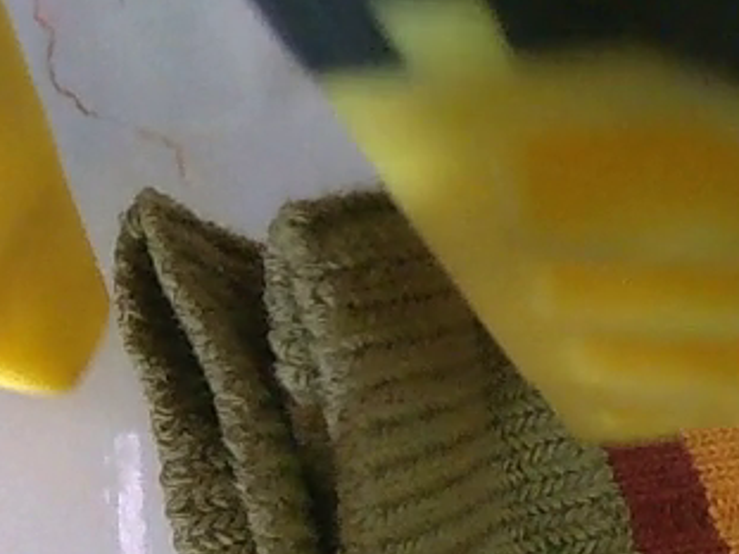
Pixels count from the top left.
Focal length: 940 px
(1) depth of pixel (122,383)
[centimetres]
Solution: About 12.3 centimetres.
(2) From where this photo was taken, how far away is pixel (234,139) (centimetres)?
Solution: Somewhere near 13.2 centimetres.
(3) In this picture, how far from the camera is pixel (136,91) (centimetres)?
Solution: Approximately 13.6 centimetres.
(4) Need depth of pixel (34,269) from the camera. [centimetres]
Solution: Estimated at 10.1 centimetres.
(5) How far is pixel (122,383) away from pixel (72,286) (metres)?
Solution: Roughly 0.020 metres.
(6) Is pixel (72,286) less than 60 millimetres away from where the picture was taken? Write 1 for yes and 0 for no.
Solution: 0
